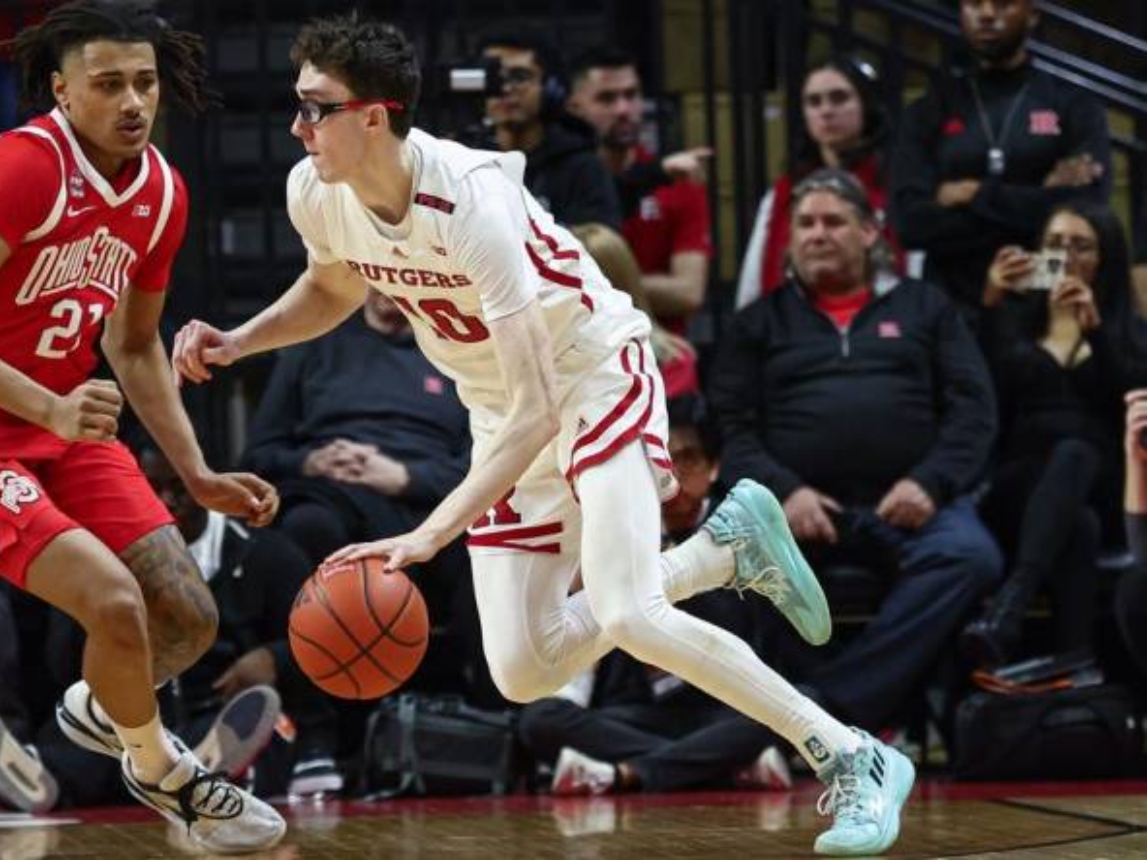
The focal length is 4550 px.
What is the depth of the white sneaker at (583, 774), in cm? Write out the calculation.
Edges: (552, 772), (617, 772)
Physical size parallel to the image plane ≈ 19.7 cm
Size in the image = 617 - 552 = 65 px
Depth = focal length × physical size / size in the image = 4550 × 19.7 / 65 = 1379.0 cm
